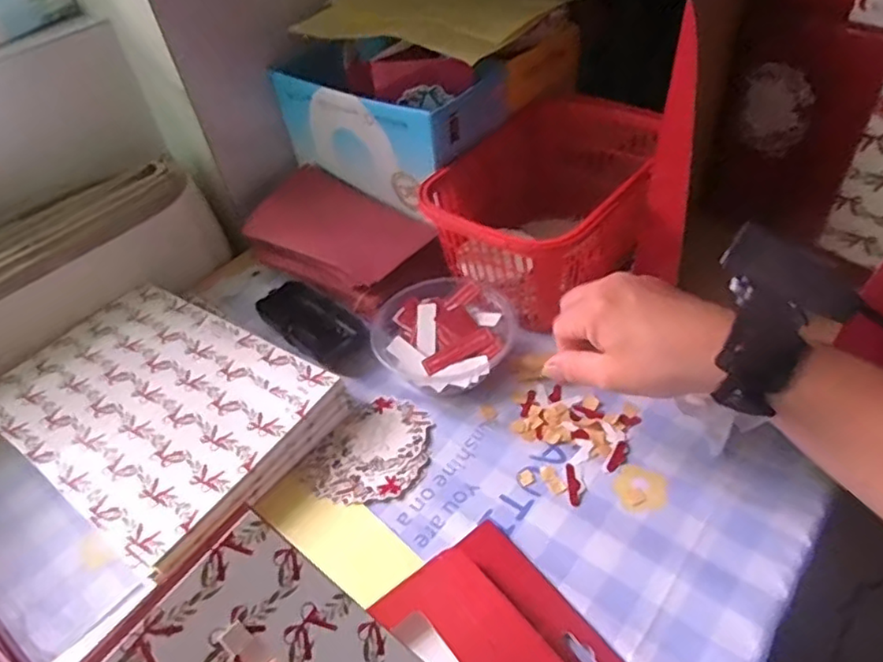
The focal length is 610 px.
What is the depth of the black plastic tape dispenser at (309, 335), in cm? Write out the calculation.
Opposite edges: (266, 294), (375, 366)
Actual size ≈ 11.6 cm
Size in pixels = √((375 − 266)² + (366 − 294)²) = 131 px
Depth = focal length × actual size / size in pixels = 610 × 11.6 / 131 = 54.0 cm
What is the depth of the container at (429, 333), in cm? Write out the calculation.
Opposite edges: (370, 326), (518, 326)
Actual size ≈ 12.3 cm
Size in pixels = 518 − 370 = 148 px
Depth = focal length × actual size / size in pixels = 610 × 12.3 / 148 = 50.7 cm
